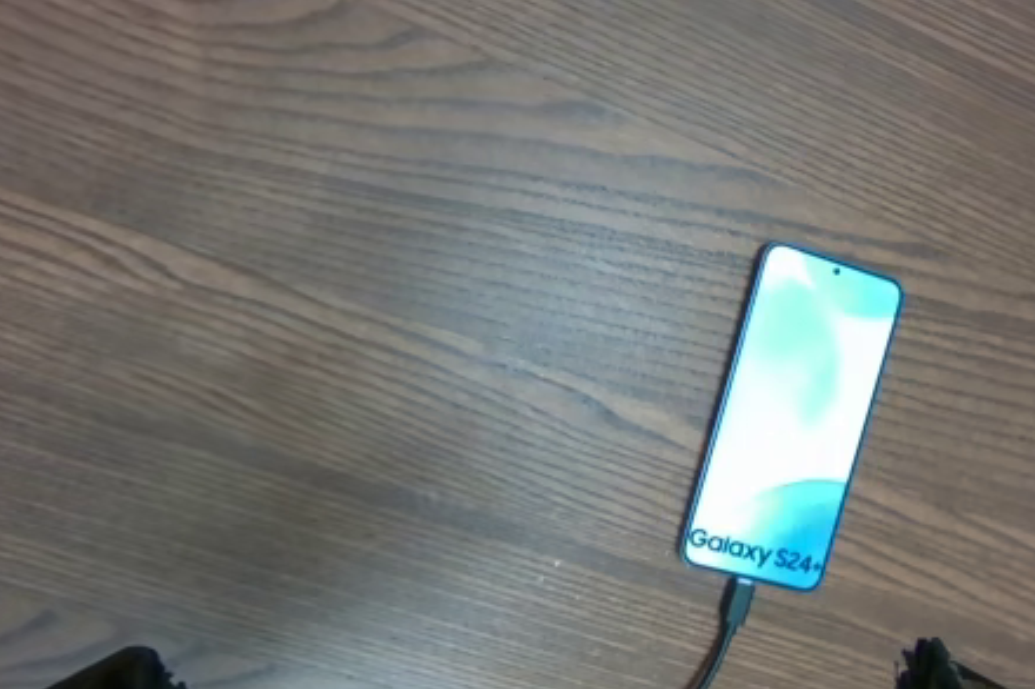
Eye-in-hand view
Q1. Need to know how long the phone at column 822, row 306 is before moving on. A rough figure will do. Tell me briefly.
A1. Best guess, 0.16 meters.

